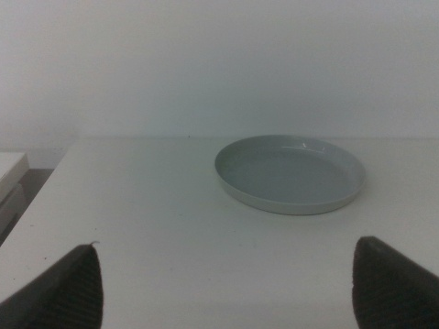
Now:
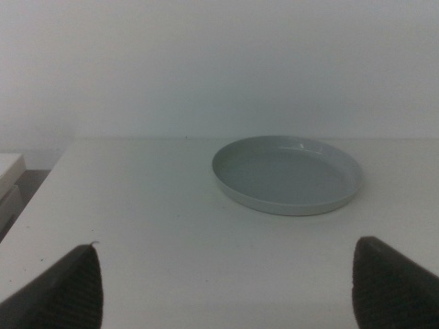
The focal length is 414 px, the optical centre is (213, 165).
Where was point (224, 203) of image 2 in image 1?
[226, 203]
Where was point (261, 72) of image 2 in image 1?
[264, 72]
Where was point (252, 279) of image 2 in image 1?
[254, 279]
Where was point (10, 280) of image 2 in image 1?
[13, 279]
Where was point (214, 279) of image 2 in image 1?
[215, 278]
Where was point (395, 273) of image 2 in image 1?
on the gripper
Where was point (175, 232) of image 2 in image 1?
[177, 231]
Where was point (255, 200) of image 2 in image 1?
[257, 199]
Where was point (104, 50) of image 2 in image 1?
[107, 50]
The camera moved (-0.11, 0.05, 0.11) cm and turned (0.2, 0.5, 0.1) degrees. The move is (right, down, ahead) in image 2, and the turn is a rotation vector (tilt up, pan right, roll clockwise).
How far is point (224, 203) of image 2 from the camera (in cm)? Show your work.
Same point in image 1: (226, 203)
Lens distortion: small
Corrected for the turn = (226, 203) rotated by (-0.2, -0.5, -0.1) degrees = (222, 204)
Disparity in x = 222 − 224 = -2 px, too small to triangulate
Depth ≈ 47.6 cm
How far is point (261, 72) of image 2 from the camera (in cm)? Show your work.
Same point in image 1: (264, 72)
Lens distortion: small
Corrected for the turn = (264, 72) rotated by (-0.2, -0.5, -0.1) degrees = (260, 74)
Disparity in y = 74 − 72 = 2 px, too small to triangulate
Depth ≈ 59.9 cm
